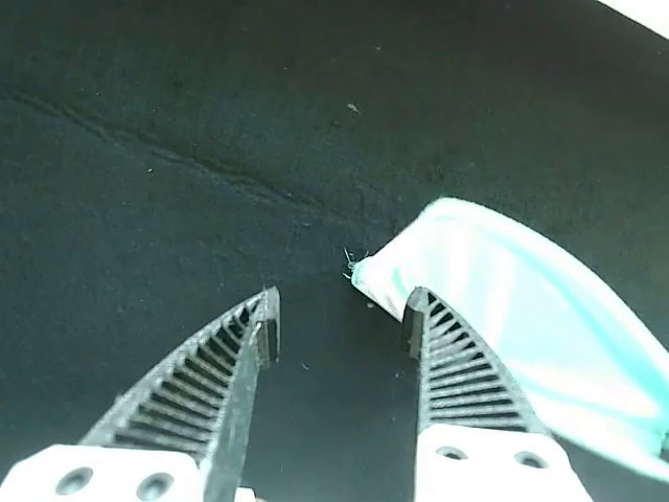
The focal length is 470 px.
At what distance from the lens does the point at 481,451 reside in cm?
7.6

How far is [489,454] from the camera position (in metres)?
0.076

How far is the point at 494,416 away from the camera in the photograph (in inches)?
3.49

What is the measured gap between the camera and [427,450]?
0.076 meters

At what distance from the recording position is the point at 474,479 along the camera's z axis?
0.235 ft

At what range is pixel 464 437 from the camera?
79 mm

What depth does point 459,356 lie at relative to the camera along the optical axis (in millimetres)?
106

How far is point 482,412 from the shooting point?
0.288 ft

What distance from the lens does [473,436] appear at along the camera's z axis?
3.11 inches
